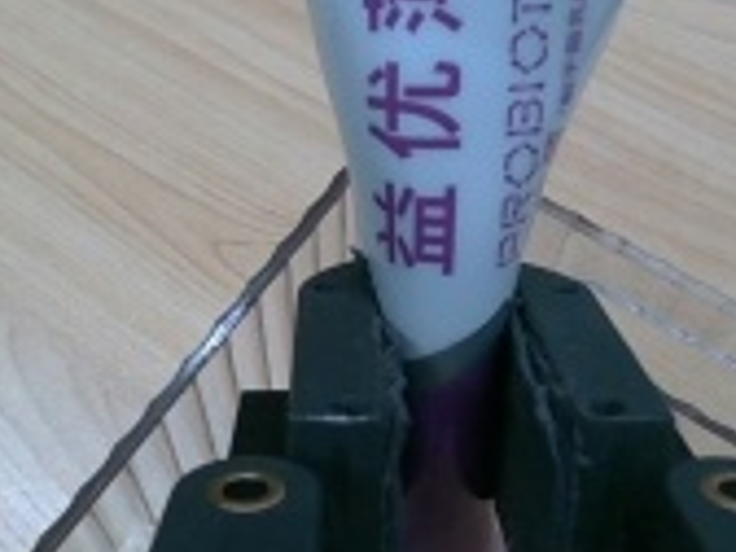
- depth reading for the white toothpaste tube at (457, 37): 7.1 cm
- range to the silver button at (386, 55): Not in view
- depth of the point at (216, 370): 10.7 cm
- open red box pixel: Open red box not visible
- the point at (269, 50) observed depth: 29.5 cm
